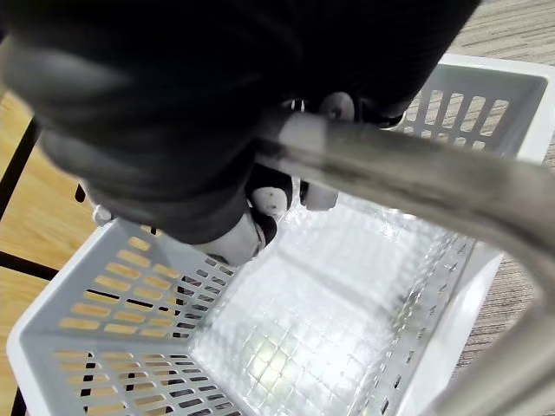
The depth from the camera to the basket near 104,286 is 246mm.
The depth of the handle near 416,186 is 45mm.
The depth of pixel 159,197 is 61mm.
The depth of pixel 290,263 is 335mm.
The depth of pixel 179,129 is 50mm.
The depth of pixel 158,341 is 292mm.
